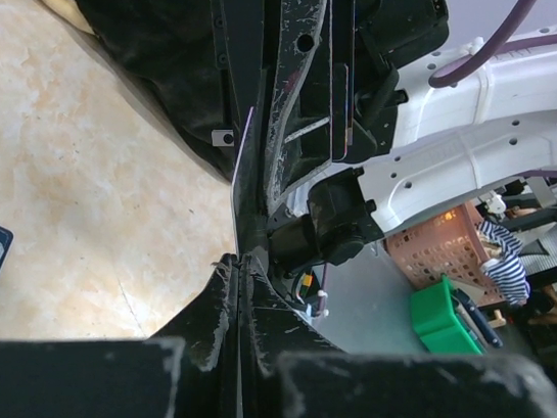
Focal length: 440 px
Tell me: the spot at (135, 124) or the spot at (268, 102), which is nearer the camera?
spot at (268, 102)

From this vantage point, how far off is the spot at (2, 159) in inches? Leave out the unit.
12.6

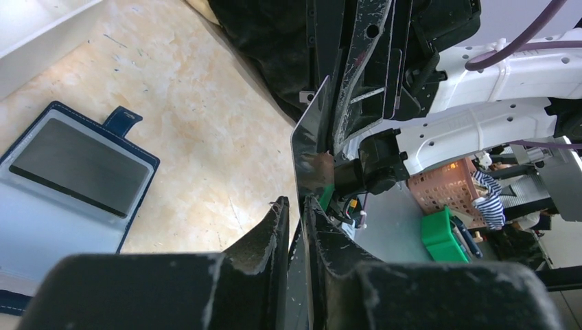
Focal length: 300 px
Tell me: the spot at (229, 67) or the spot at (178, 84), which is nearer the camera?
spot at (178, 84)

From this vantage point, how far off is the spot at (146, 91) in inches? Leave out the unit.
13.1

